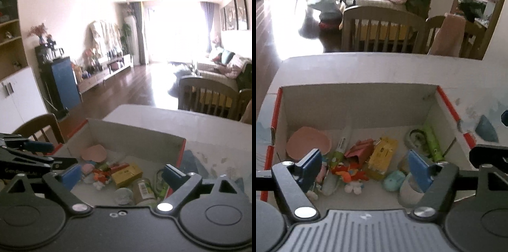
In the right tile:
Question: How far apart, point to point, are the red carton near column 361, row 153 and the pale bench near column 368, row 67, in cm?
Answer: 31.3 cm.

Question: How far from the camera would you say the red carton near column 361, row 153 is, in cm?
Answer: 32.2 cm.

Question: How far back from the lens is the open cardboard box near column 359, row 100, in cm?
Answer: 35.5 cm.

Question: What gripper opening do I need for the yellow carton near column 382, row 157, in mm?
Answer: 33 mm.

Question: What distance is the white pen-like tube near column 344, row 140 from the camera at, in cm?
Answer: 36.2 cm.

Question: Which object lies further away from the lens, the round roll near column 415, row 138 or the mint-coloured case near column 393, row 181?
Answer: The round roll.

